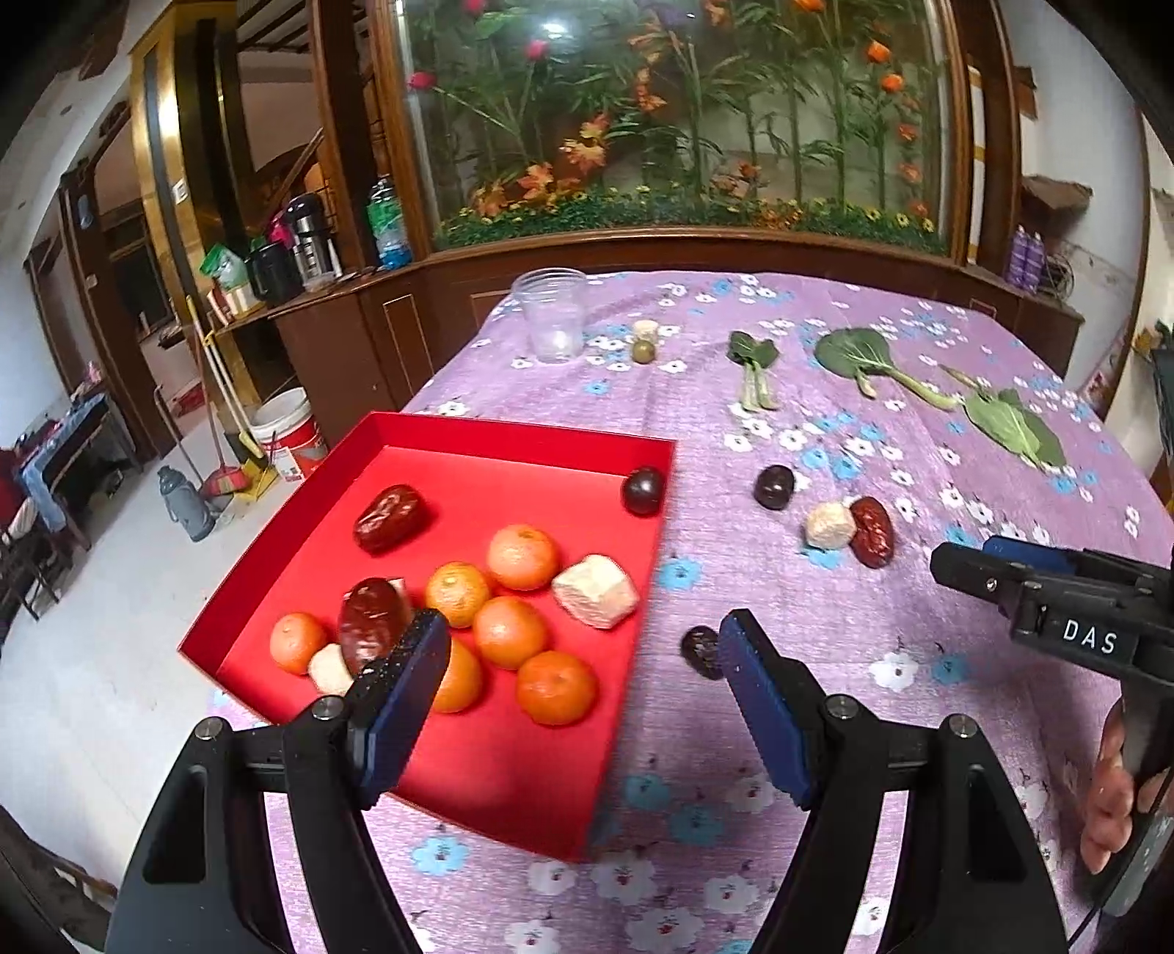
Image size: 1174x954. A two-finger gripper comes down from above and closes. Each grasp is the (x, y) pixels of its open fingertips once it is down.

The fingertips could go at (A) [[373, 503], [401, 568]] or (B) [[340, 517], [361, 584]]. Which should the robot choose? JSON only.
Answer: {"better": "A", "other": "slips"}

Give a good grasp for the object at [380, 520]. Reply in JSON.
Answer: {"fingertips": [[347, 550], [441, 515]]}

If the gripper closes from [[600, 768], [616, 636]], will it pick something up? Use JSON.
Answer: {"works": false, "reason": "slips"}

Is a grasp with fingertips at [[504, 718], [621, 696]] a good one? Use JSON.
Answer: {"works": false, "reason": "blocked"}

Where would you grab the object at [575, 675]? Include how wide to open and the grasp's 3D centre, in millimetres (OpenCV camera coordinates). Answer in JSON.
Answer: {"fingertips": [[558, 634], [559, 771]], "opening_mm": 69, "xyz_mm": [-12, 90, 185]}

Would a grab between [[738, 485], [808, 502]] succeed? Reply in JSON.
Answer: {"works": true}

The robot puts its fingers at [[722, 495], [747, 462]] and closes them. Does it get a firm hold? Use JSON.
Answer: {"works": false, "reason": "misses"}

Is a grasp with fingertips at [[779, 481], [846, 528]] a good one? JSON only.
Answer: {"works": false, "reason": "finger_hits_object"}

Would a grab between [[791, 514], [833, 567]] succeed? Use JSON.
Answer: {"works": true}

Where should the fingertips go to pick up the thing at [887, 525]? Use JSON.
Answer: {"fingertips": [[825, 492], [899, 594]]}

